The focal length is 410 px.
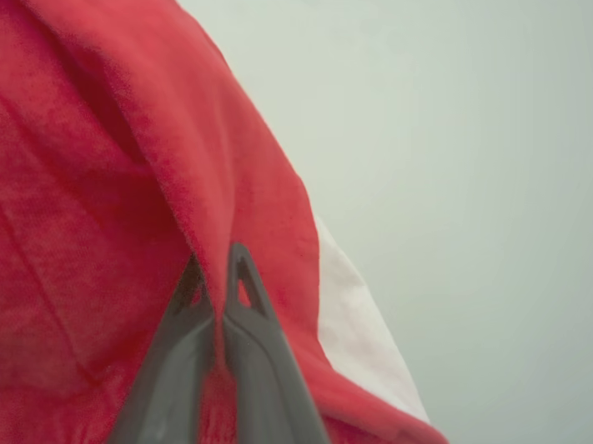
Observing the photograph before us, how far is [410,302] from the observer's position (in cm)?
54.9

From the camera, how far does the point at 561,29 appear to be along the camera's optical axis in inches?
16.09

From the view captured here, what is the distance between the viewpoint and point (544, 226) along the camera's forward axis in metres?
0.461

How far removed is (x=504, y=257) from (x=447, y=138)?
0.147m

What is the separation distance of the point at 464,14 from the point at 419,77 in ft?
0.222

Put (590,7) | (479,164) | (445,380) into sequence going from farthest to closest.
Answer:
(445,380), (479,164), (590,7)

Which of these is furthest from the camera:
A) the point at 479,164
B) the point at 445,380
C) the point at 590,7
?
the point at 445,380

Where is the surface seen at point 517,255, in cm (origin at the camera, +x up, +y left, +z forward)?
(-3.7, -23.8, 47.9)

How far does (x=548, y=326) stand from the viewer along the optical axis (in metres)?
0.485

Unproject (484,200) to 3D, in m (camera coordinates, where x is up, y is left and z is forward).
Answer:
(0.023, -0.202, 0.479)

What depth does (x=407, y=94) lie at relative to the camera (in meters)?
0.482

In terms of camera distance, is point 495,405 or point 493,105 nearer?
point 493,105

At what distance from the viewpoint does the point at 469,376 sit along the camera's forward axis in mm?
541

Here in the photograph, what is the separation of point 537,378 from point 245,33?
0.552m

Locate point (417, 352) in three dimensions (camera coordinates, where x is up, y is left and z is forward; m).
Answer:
(-0.175, -0.160, 0.563)

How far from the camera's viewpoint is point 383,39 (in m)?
0.476

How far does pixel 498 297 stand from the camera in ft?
1.639

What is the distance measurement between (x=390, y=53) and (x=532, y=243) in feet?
0.837

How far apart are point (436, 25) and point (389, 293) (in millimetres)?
315

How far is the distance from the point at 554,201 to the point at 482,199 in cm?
6.5

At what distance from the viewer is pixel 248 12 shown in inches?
20.87

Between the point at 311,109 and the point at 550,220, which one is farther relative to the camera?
the point at 311,109

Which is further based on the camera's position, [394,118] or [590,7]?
[394,118]
